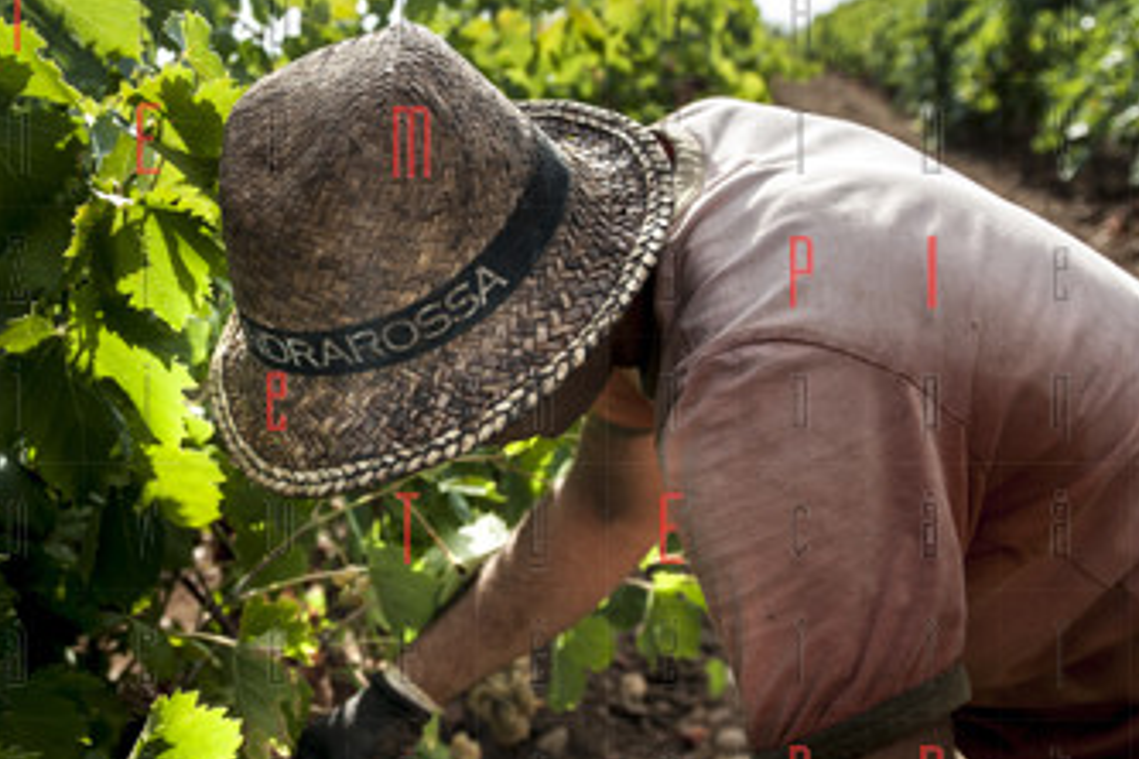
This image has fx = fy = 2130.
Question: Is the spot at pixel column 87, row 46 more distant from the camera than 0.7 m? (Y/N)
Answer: Y

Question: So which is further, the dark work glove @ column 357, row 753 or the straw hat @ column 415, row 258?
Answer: The dark work glove

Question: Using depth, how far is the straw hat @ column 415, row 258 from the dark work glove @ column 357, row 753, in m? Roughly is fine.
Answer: 0.54 m

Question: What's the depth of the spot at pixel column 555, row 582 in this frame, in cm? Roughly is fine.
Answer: 167 cm

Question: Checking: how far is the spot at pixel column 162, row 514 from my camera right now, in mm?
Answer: 1399 mm

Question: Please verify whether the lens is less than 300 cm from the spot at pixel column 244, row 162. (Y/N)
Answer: Y

